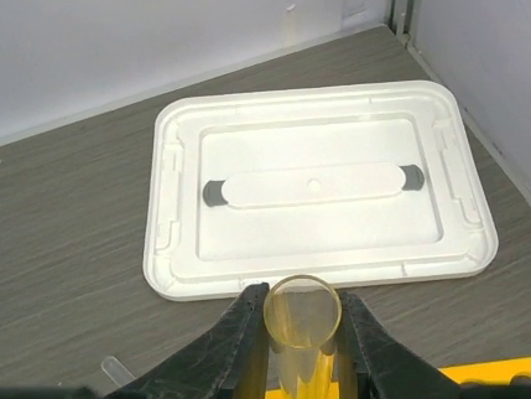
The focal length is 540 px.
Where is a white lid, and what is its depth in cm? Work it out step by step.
Pixel: (317, 233)
Edge pixels: (148, 202), (478, 174)
Span in the image = sqrt((478 - 148)**2 + (202 - 174)**2) = 331 px
True span ~ 29.9 cm
Depth = focal length * true span / span in the image = 540 * 29.9 / 331 = 48.8 cm
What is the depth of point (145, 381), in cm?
8.5
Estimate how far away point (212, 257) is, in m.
0.457
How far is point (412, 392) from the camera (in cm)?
7.9
